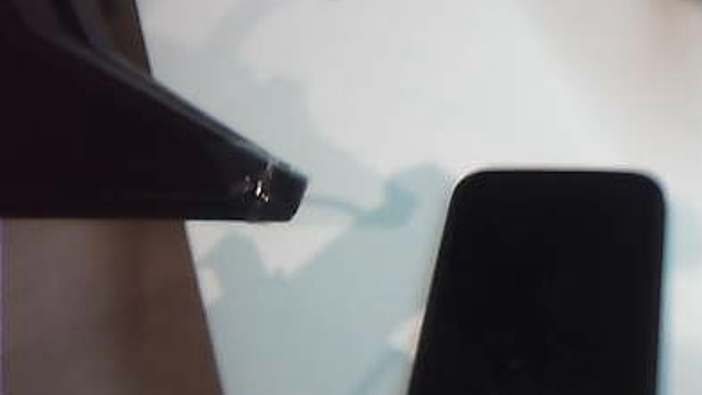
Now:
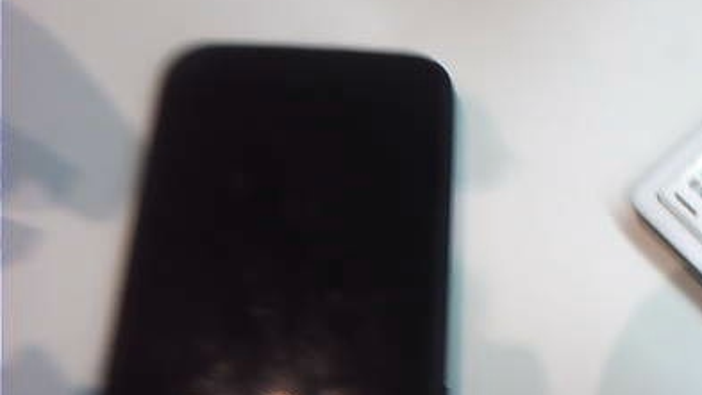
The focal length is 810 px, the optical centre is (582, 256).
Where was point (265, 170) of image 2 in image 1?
[521, 257]
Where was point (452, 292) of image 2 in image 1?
[662, 357]
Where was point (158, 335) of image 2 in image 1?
[442, 379]
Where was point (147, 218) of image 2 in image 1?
[437, 292]
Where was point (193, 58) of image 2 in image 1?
[473, 172]
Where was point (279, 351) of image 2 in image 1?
out of view
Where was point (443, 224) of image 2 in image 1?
[656, 301]
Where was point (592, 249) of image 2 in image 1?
out of view
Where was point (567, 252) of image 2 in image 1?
out of view
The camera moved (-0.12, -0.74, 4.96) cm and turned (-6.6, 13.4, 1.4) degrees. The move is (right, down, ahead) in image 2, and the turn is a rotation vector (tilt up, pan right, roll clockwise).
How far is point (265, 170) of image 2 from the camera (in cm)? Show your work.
Same point in image 1: (521, 257)
Lens distortion: small
Corrected for the turn = (521, 257) rotated by (6.6, -13.4, -1.4) degrees = (321, 165)
Shift in x = 321 - 265 = 56 px
Pixels from centre = 321 - 582 = -261 px
Depth = (focal length × move right - pixels from centre × move ahead) / shift = (810 × (-0.12) - (-261) × 4.96) / 56 = (-97.2 - (-1294.56)) / 56 = 1197.36 / 56 = 21.4 cm
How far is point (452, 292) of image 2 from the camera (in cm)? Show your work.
Same point in image 1: (662, 357)
Lens distortion: small
Corrected for the turn = (662, 357) rotated by (6.6, -13.4, -1.4) degrees = (473, 263)
Shift in y = 263 - 292 = -29 px
Pixels from centre = 263 - 256 = 7 px
Depth = (focal length × move down - pixels from centre × move ahead) / shift = (810 × (-0.74) - 7 × 4.96) / (-29) = (-599.4 - 34.72) / (-29) = -634.12 / (-29) = 21.9 cm
